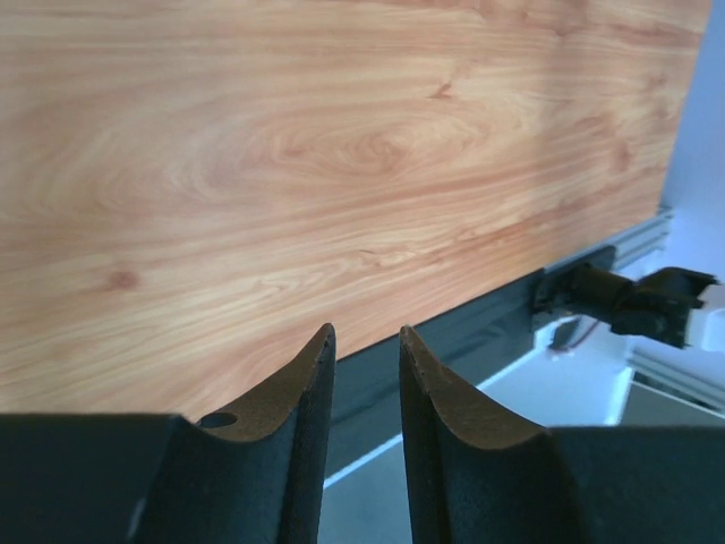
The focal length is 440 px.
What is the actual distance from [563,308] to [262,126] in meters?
0.449

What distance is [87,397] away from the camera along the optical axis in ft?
0.825

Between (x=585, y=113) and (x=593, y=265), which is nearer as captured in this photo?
(x=585, y=113)

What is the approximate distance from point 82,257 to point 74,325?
3.8 cm

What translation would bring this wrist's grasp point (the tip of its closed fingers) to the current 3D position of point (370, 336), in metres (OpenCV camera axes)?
(0.002, 0.032, 0.233)

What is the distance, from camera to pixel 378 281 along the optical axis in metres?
0.367

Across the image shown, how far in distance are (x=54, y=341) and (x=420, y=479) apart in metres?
0.232

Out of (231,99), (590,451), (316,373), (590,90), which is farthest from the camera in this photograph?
(590,90)

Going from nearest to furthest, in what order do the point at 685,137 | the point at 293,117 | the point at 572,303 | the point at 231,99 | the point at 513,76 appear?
the point at 231,99 < the point at 293,117 < the point at 513,76 < the point at 572,303 < the point at 685,137

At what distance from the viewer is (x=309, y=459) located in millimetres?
79

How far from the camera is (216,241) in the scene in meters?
0.269

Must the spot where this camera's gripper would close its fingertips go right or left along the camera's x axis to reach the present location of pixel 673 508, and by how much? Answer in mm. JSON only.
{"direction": "right", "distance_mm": 21}

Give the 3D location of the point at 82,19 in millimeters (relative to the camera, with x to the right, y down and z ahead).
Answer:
(-129, -115, 196)

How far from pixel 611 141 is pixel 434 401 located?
56.4cm

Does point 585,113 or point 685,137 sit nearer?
point 585,113

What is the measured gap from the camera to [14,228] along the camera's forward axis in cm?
20.5

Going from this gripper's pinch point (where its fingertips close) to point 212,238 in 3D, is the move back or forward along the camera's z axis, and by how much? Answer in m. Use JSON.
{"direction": "forward", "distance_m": 0.118}

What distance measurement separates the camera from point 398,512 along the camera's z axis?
498 mm

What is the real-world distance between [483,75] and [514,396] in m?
0.409

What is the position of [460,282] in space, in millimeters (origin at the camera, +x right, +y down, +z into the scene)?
(89, 7, 438)

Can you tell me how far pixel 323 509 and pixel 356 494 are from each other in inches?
1.53

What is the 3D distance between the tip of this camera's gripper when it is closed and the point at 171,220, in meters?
0.157

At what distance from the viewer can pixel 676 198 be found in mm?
728

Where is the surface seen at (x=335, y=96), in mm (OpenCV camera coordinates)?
(-22, -116, 287)

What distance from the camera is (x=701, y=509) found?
0.029 m

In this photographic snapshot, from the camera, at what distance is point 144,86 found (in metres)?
0.219
